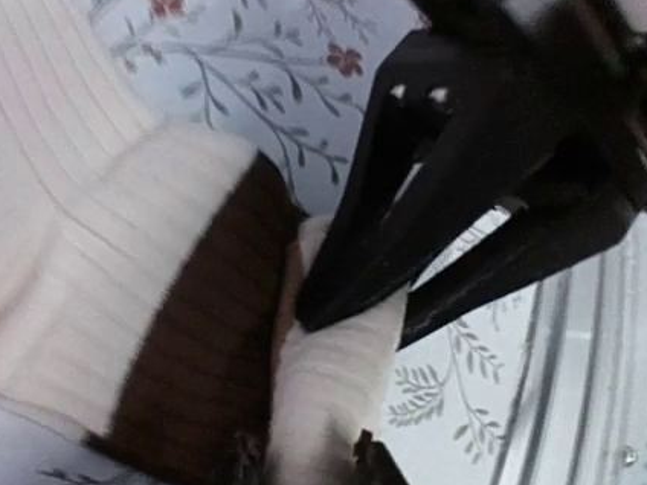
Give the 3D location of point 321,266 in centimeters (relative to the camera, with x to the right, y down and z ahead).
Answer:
(-0.1, 0.6, 13.0)

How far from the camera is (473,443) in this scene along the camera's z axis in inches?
6.35

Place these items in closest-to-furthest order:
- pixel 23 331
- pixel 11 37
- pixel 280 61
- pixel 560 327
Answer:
1. pixel 23 331
2. pixel 11 37
3. pixel 280 61
4. pixel 560 327

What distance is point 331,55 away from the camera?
19.4cm

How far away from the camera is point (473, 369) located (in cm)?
17.2

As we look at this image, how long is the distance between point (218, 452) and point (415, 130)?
98 mm

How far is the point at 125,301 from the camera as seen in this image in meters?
0.117

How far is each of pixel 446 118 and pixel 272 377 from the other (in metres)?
0.079

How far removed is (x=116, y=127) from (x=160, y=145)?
14 millimetres

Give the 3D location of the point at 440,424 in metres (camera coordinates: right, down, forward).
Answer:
(0.037, 0.058, 0.157)

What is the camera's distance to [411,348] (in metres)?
0.162

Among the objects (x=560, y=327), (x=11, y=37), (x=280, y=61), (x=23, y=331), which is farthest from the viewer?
(x=560, y=327)

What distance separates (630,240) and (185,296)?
0.263 metres

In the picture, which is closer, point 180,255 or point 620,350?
point 180,255

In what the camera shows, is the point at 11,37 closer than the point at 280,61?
Yes

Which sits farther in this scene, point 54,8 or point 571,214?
point 54,8

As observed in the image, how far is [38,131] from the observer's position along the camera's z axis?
0.118m

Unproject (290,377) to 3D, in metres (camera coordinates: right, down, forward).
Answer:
(-0.007, 0.030, 0.115)

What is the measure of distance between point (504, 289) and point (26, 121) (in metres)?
0.126

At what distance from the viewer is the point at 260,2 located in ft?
0.607

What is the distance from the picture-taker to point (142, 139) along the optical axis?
5.37 inches

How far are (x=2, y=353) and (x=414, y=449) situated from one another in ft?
0.381

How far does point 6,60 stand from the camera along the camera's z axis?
0.401ft
